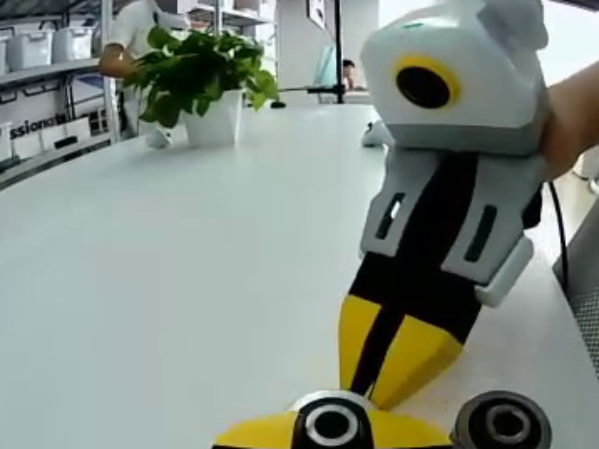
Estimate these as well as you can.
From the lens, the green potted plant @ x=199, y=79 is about 71cm away.
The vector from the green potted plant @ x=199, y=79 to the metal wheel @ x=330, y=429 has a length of 75cm.
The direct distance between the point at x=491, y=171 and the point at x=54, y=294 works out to 32cm.
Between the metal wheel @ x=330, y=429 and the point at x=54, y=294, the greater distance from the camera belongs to the point at x=54, y=294.
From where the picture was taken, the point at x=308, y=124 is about 104cm away.
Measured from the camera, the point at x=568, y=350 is 15cm away.
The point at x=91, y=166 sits 78cm from the camera.
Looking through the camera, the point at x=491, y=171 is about 14cm away.
